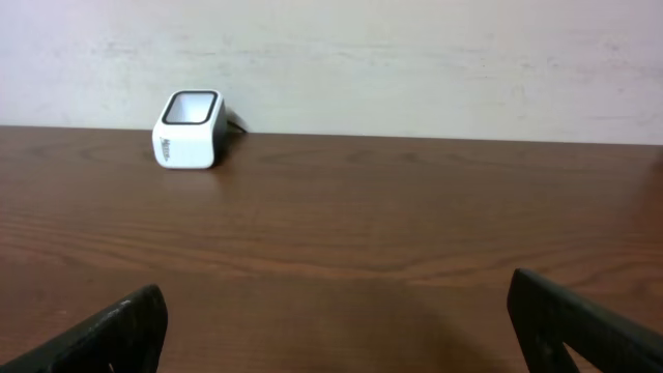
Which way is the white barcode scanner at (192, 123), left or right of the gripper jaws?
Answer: left
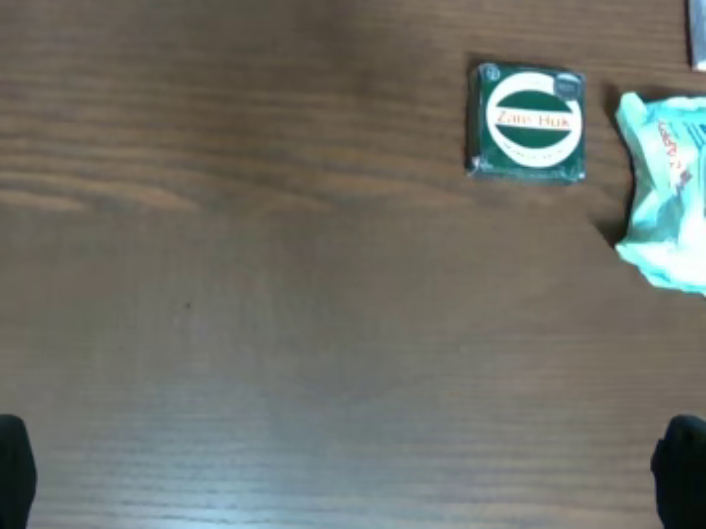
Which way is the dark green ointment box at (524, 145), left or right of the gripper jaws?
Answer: right
